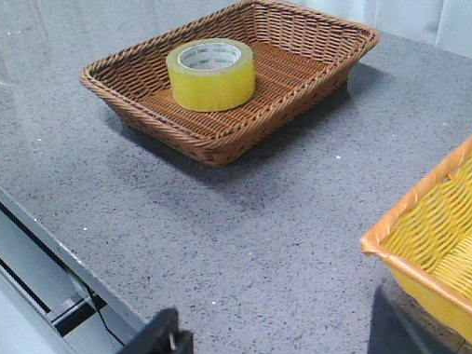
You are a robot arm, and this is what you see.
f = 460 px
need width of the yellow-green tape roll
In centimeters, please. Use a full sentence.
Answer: The physical width of the yellow-green tape roll comes out to 10.4 cm.
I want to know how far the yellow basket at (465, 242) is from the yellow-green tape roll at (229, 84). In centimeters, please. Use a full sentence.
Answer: The 3D distance between the yellow basket at (465, 242) and the yellow-green tape roll at (229, 84) comes to 32.6 cm.
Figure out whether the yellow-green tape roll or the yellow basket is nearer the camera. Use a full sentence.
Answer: Between the yellow basket and the yellow-green tape roll, the one closer to the camera is the yellow basket.
